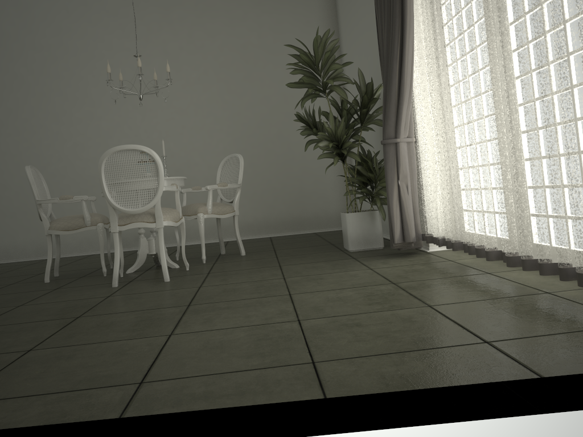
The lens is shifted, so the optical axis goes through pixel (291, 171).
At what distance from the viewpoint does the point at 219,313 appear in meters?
2.60

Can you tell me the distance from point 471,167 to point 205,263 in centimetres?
273

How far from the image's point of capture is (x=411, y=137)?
4.07m

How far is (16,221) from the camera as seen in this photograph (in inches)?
270

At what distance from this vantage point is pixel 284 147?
7.16 m

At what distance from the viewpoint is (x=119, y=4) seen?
7093mm

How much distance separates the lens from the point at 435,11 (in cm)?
343

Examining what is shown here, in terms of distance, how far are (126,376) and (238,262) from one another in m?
2.83

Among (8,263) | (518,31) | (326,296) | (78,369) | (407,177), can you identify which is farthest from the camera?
(8,263)

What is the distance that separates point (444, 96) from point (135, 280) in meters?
2.77

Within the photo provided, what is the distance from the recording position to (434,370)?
1.56 m

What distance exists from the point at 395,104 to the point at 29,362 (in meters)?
2.91

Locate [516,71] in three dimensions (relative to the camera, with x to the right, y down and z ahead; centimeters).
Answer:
(112, -49, 251)

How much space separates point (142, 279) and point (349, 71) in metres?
4.03

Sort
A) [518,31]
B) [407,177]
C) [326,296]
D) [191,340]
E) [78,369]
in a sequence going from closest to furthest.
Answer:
[78,369] < [191,340] < [518,31] < [326,296] < [407,177]

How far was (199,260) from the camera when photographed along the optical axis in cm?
499

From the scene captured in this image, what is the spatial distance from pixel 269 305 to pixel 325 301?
303mm

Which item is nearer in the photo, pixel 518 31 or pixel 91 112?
pixel 518 31

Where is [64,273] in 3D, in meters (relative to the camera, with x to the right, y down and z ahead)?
(-2.25, 1.02, 4.98)

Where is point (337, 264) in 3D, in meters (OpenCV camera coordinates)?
(0.36, 0.73, 3.90)

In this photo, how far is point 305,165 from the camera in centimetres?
716

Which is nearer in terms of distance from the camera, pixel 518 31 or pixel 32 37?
pixel 518 31

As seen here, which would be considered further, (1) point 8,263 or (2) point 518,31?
(1) point 8,263
